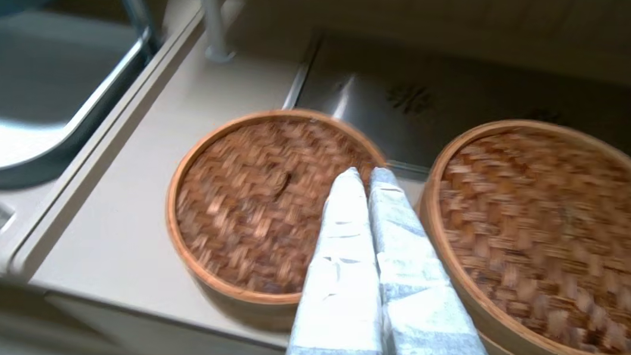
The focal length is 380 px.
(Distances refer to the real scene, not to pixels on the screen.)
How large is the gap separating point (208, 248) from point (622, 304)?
0.411 m

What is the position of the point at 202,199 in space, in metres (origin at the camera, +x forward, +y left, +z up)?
(0.480, 0.139, -0.027)

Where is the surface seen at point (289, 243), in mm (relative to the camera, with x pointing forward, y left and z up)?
(444, 30, -77)

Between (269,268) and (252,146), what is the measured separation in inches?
6.69

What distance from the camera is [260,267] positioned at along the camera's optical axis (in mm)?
429

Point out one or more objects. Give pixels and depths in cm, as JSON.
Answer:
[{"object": "bamboo steamer lid", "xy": [261, 202], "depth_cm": 47.7}]

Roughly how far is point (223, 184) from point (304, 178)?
0.337 ft

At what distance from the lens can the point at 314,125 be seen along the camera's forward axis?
51.7 centimetres

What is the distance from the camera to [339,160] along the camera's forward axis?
19.52 inches

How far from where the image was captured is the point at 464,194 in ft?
1.311

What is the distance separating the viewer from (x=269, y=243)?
17.54 inches

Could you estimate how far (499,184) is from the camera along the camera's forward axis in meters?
0.403

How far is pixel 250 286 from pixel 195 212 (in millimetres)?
120

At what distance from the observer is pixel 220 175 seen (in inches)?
19.69

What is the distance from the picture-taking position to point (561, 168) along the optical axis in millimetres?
397
